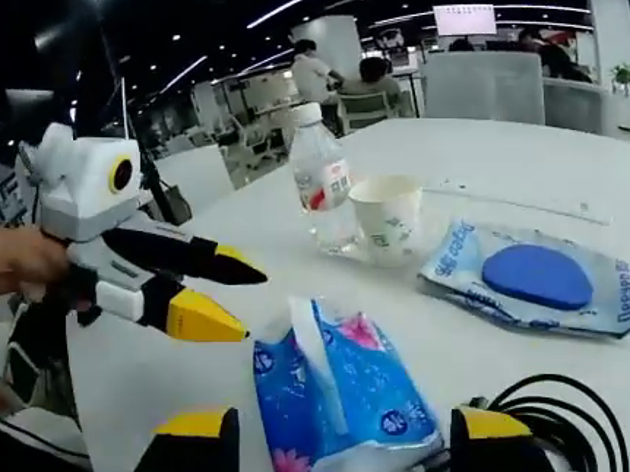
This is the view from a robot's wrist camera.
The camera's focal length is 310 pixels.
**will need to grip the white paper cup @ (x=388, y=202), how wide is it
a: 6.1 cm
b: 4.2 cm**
a: 6.1 cm

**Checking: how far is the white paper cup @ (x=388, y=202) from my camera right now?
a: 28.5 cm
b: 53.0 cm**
a: 28.5 cm

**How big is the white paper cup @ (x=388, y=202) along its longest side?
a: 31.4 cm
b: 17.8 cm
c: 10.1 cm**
c: 10.1 cm

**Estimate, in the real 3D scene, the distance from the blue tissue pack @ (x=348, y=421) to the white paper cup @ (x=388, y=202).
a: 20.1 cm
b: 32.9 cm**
a: 20.1 cm

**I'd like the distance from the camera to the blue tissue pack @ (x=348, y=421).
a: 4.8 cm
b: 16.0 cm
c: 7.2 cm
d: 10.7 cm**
b: 16.0 cm

